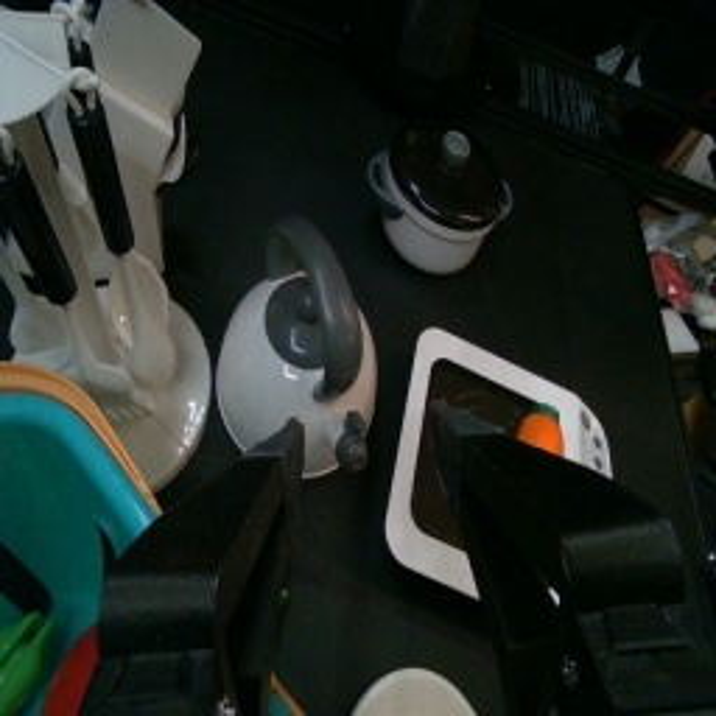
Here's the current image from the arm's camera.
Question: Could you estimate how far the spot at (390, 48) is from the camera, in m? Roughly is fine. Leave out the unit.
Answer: 0.58

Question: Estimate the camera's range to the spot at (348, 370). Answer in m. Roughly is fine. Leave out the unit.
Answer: 0.26

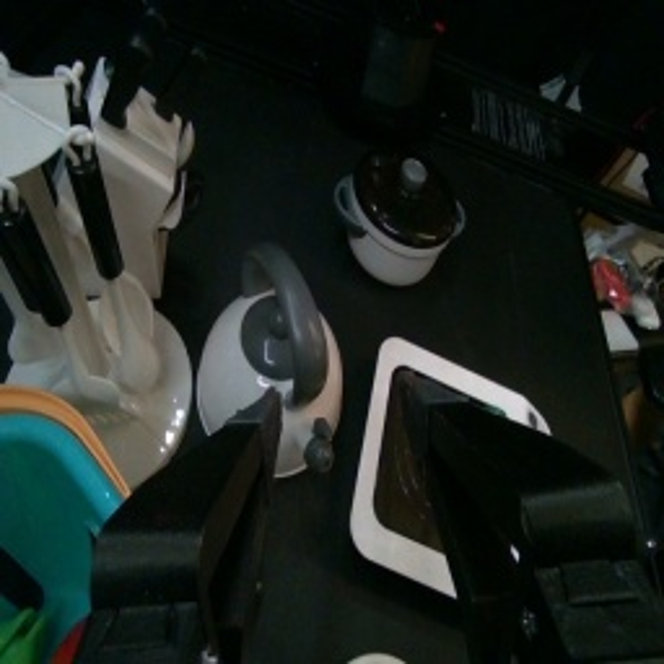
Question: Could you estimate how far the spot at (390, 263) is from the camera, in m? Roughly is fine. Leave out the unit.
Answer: 0.45

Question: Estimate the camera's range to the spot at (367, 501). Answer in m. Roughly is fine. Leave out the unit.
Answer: 0.32

